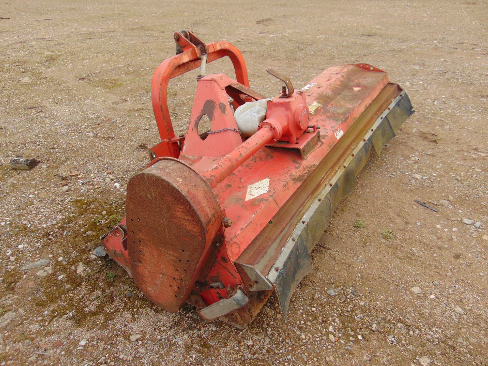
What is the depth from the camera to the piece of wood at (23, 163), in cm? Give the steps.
Edge pixels: (9, 161), (37, 163)
Physical size parallel to the image plane ≈ 32.4 cm
Size in pixels = √((37 − 9)² + (163 − 161)²) = 28 px
Focal length ≈ 340 px
Depth = focal length × physical size ÷ size in pixels = 340 × 32.4 ÷ 28 = 393.4 cm
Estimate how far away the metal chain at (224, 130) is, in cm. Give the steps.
Edge pixels: (207, 132), (240, 131)
Physical size parallel to the image plane ≈ 27.3 cm
Size in pixels = √((240 − 207)² + (132 − 131)²) = 33 px
Depth = focal length × physical size ÷ size in pixels = 340 × 27.3 ÷ 33 = 281.3 cm
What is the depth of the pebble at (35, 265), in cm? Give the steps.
Edge pixels: (21, 269), (49, 259)
Physical size parallel to the image plane ≈ 25.4 cm
Size in pixels = √((49 − 21)² + (269 − 259)²) = 30 px
Depth = focal length × physical size ÷ size in pixels = 340 × 25.4 ÷ 30 = 287.9 cm
